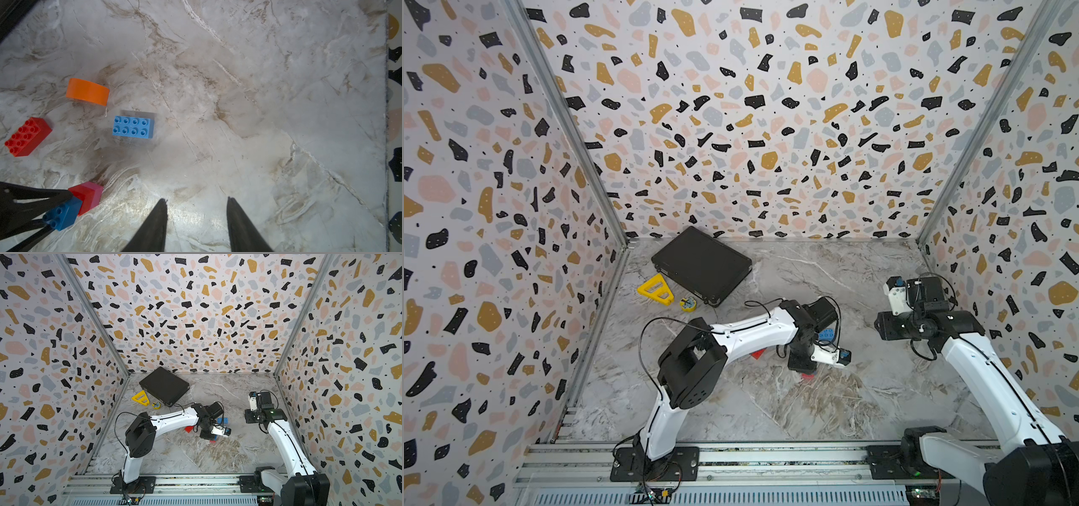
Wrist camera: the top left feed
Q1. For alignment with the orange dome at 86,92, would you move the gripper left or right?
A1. Left.

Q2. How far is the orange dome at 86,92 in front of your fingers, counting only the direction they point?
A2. 173 millimeters.

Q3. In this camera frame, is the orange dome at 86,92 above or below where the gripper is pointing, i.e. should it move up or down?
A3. Up.

